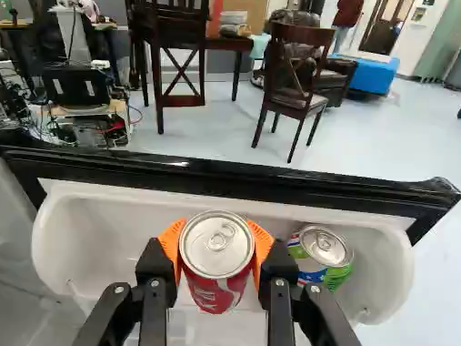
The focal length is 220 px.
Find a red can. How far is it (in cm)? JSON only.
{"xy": [215, 242], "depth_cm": 16.9}
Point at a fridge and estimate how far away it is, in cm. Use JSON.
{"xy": [64, 222], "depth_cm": 22.3}
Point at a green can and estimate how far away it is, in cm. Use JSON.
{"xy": [323, 256], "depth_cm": 21.2}
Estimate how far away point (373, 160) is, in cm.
199.1
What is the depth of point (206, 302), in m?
0.18
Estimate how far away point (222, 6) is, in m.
1.87
